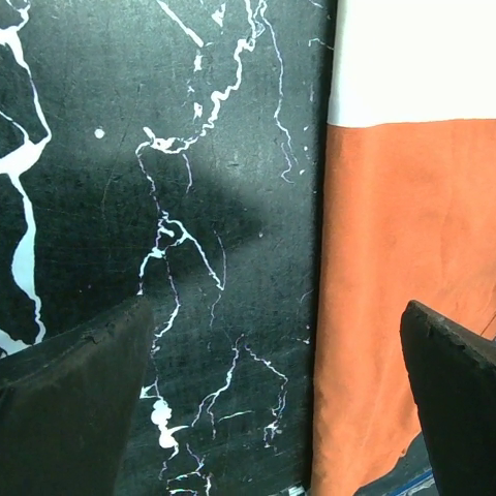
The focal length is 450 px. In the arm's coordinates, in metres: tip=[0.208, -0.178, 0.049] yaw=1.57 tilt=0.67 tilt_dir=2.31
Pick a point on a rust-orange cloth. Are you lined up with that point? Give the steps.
Rust-orange cloth: pixel (456, 71)
Where the gripper would land, going straight down: (230, 264)
Gap right in the image ≈ 0.108 m
Gap up in the image ≈ 0.068 m
Image right, in the arm's axes = (cos(yaw), sin(yaw)) = (cos(1.57), sin(1.57)) = (0.001, 1.000)
Image up, in the arm's axes = (-sin(yaw), cos(yaw)) = (-1.000, 0.001)
Move = gap right × image right + gap up × image up = 0.108 × (0.001, 1.000) + 0.068 × (-1.000, 0.001) = (-0.068, 0.108) m
New position = tip + move = (0.208, -0.178) + (-0.068, 0.108) = (0.140, -0.070) m
Distance to move = √((-0.068)² + 0.108²) = 0.128 m
Lined up (within 0.02 m)? 0.128 ≥ 0.02, so no
